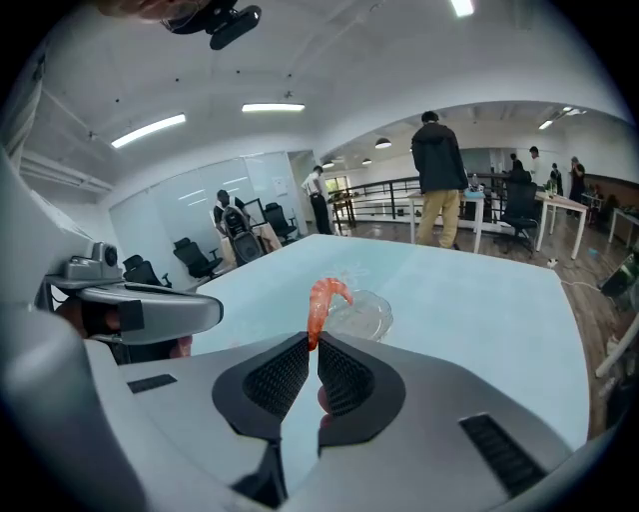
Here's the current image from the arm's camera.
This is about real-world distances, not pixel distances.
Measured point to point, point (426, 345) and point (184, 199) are 382 cm apart.
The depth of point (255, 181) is 306 cm.
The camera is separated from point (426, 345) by 20 cm.
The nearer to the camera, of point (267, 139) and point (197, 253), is point (197, 253).
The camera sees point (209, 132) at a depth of 224 cm.
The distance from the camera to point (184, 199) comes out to 235 cm.
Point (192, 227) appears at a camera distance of 254 cm.
